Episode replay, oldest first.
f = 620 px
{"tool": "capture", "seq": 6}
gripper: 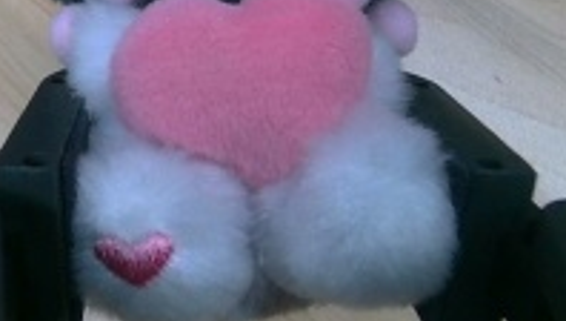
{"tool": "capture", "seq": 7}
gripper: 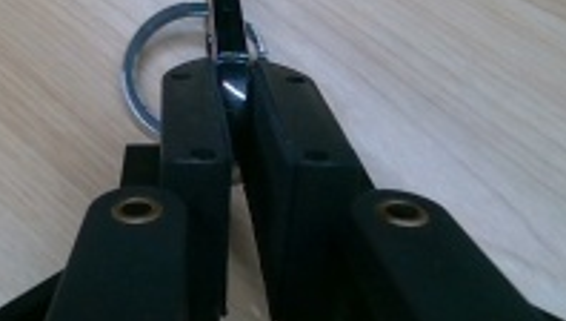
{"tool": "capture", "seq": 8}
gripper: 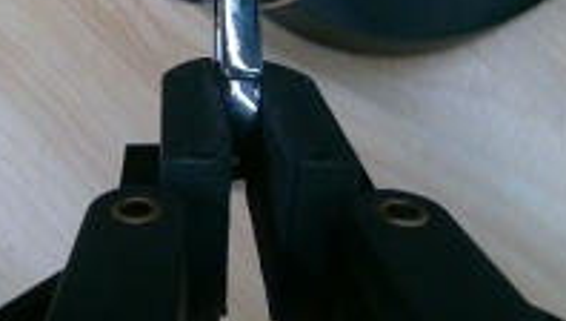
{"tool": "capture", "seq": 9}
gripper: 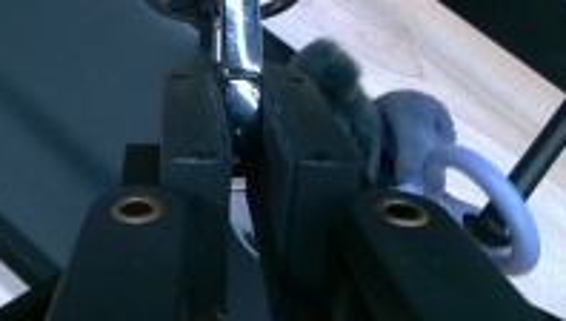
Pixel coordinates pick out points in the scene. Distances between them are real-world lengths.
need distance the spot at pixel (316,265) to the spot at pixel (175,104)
roughly 2.9 cm

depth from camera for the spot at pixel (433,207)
roughly 7.8 cm

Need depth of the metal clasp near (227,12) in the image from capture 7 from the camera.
roughly 10.0 cm

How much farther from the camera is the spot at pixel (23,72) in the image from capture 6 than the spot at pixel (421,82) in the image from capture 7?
8.5 cm

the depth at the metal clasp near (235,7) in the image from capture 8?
roughly 9.4 cm

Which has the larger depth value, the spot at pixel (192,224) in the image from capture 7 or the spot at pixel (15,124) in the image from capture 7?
the spot at pixel (15,124) in the image from capture 7

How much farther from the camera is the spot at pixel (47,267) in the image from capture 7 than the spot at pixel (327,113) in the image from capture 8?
2.3 cm

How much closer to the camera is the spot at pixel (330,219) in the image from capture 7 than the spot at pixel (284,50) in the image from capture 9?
23.5 cm

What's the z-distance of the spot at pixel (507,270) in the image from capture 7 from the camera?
roughly 12.2 cm

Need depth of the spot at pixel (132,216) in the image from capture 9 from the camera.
roughly 7.2 cm

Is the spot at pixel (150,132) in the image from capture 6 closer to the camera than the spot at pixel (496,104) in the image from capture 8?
yes

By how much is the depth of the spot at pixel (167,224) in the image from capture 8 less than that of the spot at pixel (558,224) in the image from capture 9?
25.4 cm

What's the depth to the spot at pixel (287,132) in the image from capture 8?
roughly 8.3 cm

